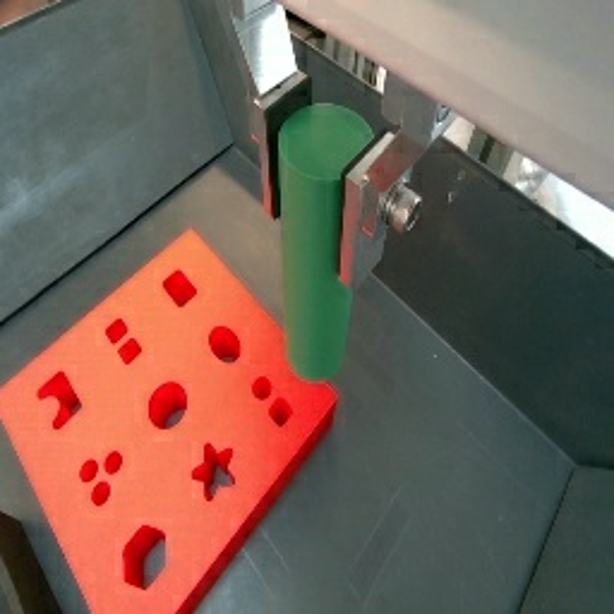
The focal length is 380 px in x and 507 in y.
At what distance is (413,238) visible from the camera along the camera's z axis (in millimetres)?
397

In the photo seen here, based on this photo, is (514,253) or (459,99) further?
(514,253)

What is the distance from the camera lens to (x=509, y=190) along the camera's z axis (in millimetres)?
299

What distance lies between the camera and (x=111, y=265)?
0.46 meters

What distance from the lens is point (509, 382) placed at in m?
0.39

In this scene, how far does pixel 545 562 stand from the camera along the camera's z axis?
0.33 metres

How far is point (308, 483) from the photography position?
14.31 inches

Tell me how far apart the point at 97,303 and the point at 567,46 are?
0.47 metres

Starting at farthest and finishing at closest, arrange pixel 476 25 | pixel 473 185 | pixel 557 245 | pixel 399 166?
pixel 473 185
pixel 557 245
pixel 399 166
pixel 476 25

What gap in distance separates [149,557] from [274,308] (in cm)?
22.5

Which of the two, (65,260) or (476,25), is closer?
(476,25)

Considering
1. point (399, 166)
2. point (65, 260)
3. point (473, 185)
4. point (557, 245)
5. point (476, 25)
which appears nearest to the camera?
point (476, 25)

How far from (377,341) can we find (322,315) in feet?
0.95

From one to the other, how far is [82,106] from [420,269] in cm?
43.6

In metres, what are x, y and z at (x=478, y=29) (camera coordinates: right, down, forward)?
(0.030, -0.035, 0.063)

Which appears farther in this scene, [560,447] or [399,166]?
[560,447]

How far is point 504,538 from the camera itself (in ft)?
1.14

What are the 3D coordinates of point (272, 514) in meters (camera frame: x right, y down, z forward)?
(-0.026, 0.146, 0.350)

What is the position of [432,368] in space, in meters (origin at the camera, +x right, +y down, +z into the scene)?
(0.149, 0.052, 0.420)

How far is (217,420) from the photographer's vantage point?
336 mm

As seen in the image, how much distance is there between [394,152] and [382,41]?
0.04 metres

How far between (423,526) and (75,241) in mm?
459

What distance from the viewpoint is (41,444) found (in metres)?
0.32
